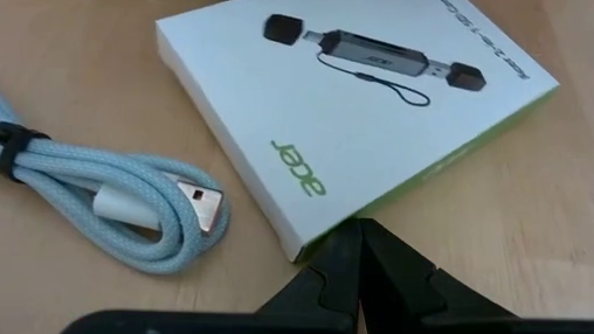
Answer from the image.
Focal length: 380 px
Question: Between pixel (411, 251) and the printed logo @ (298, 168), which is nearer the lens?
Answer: That's pixel (411, 251).

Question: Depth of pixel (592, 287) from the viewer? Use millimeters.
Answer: 103 mm from the camera.

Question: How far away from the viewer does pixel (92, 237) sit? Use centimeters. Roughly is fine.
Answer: Close to 9 cm.

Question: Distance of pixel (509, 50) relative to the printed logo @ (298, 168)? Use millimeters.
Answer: Just about 96 mm.

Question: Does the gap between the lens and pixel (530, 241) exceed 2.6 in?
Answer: yes

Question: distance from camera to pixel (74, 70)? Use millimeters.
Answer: 123 mm from the camera.

